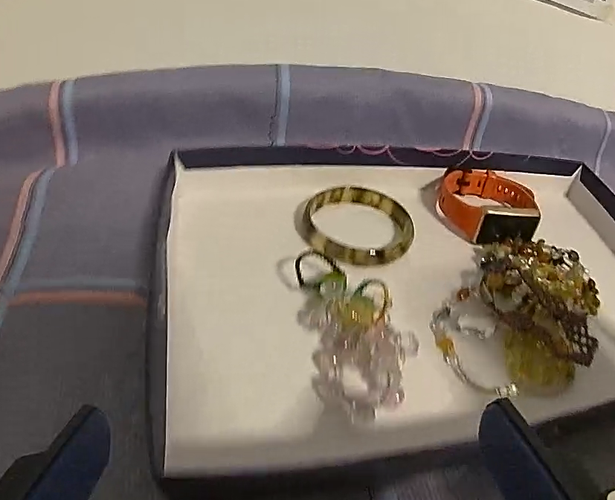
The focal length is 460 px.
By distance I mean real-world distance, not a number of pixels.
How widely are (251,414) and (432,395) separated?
7.5 cm

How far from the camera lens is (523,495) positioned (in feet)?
0.26

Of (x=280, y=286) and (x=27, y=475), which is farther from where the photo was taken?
(x=280, y=286)

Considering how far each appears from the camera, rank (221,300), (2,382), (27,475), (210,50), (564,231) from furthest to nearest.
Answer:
(210,50)
(564,231)
(221,300)
(2,382)
(27,475)

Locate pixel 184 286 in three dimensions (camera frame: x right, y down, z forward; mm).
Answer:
(-58, 17, 211)

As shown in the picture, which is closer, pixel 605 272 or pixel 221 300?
pixel 221 300

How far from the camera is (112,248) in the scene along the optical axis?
0.22m

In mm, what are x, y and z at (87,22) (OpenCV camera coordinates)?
(-162, -173, 282)

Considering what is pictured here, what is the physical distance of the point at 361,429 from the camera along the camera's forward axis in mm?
164

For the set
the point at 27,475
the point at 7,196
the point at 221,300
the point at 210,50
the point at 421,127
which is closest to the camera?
the point at 27,475

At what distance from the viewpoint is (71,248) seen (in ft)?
0.72

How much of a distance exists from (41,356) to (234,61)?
0.837 ft

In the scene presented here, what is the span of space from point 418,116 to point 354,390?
0.839ft

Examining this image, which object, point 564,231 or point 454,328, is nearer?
point 454,328

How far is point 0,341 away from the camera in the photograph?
0.17 meters

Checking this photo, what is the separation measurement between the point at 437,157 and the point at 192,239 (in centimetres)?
16.3

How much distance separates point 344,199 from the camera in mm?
273

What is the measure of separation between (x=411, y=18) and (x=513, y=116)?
12.7 centimetres

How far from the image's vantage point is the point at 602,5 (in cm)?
32.6

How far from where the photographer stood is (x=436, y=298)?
0.727 ft

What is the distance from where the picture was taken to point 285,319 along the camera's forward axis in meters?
0.20

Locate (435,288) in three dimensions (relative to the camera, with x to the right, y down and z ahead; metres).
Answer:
(0.066, 0.019, 0.227)

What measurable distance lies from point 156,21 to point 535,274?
0.31 m
